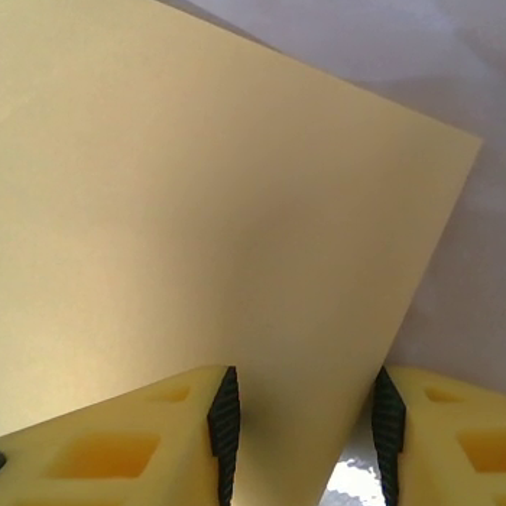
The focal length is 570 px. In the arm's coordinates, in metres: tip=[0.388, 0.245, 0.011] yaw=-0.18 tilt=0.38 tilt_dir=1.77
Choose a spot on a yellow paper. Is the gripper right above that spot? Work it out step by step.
Yellow paper: pixel (113, 197)
Going straight down, the gripper lands at: (309, 391)
Offset right in the picture ~ -0.032 m
Offset up in the picture ~ 0.032 m
Picture right, in the arm's axes = (cos(yaw), sin(yaw)) = (cos(-0.18), sin(-0.18)) = (0.984, -0.179)
Picture up, in the arm's axes = (-sin(yaw), cos(yaw)) = (0.179, 0.984)
Move = offset right * picture right + offset up * picture up = -0.032 * (0.984, -0.179) + 0.032 * (0.179, 0.984) = (-0.026, 0.037) m
Target = tip + move = (0.388, 0.245) + (-0.026, 0.037) = (0.362, 0.282) m
Length of the move = sqrt((-0.026)**2 + 0.037**2) = 0.045 m
Lined up (within 0.02 m)? 0.045 >= 0.02, so no
